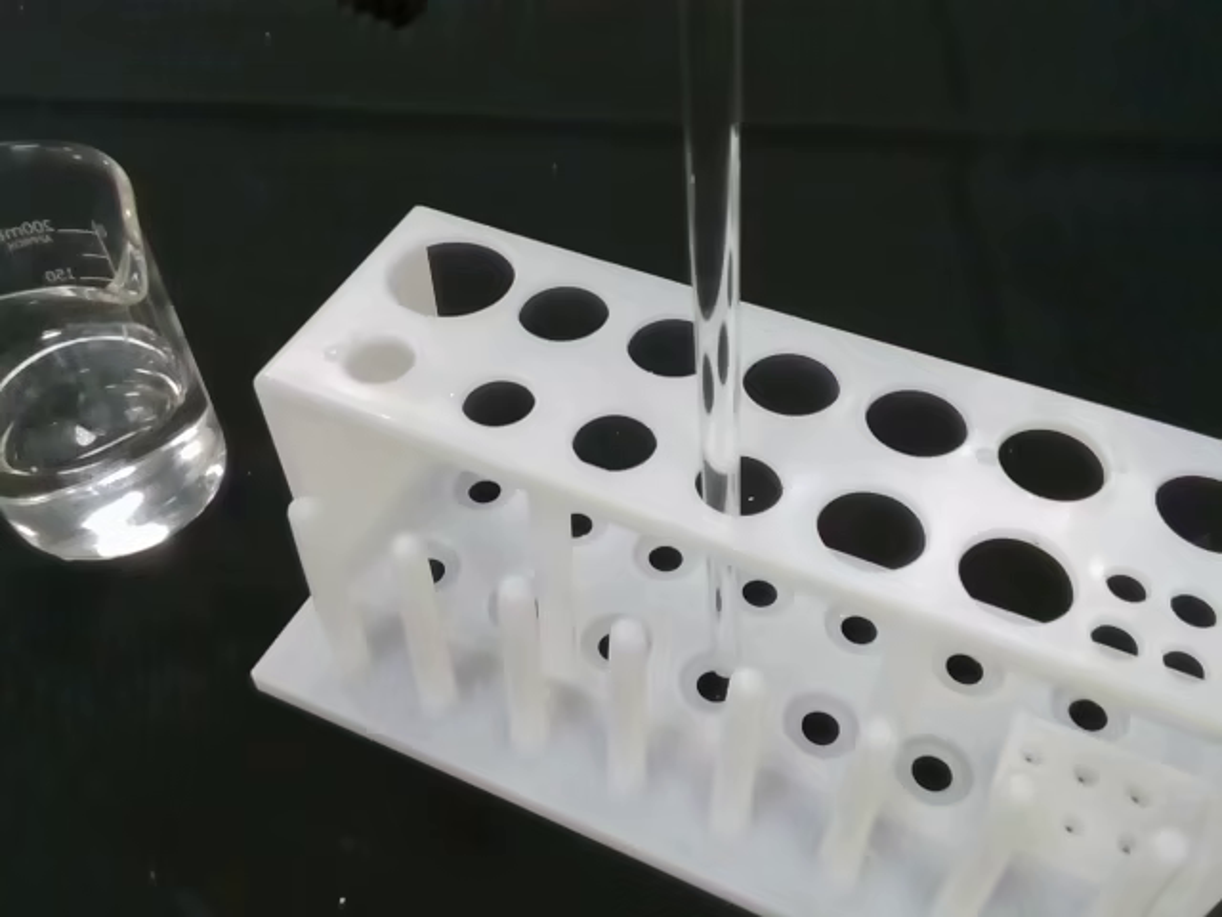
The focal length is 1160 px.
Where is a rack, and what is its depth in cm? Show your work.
Pixel: (365, 459)
Endpoints: (669, 874), (828, 329)
Apparent span = √((828 - 669)² + (874 - 329)²) = 568 px
Actual span ≈ 13.2 cm
Distance from the camera = focal length · actual span / apparent span = 1160 · 13.2 / 568 = 27.0 cm
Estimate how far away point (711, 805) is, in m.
0.272
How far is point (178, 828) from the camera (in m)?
0.284
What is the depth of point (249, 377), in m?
0.384
